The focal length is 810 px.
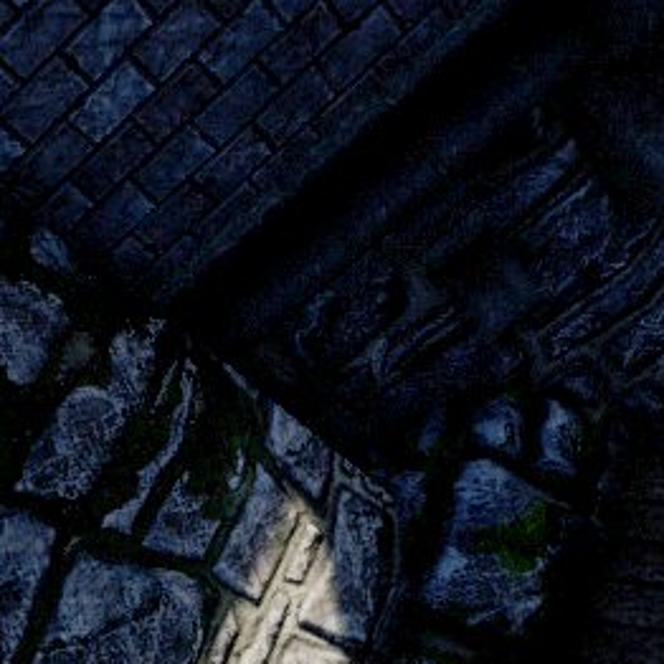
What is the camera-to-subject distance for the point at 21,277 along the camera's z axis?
8.95 ft

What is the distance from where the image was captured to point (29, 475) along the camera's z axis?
2574 millimetres

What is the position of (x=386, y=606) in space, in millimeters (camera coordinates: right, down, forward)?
(242, 1228, 3460)

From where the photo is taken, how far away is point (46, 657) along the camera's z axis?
2523mm

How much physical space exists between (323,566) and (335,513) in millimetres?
249

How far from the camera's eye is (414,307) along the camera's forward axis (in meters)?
3.85

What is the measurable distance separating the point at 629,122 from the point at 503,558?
1934 mm

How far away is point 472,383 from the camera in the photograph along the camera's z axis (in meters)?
4.13

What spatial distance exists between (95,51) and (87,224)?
1.72 ft

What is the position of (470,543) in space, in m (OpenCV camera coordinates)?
(0.64, 0.99, 3.61)

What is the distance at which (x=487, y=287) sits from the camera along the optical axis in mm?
3682

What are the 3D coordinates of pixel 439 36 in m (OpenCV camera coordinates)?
(0.37, -0.91, 2.78)

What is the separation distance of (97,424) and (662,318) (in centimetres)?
289

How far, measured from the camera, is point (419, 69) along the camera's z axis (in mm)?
2815

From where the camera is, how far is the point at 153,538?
280 cm

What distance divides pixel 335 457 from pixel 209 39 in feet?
5.55

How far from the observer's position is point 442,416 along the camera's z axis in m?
4.07
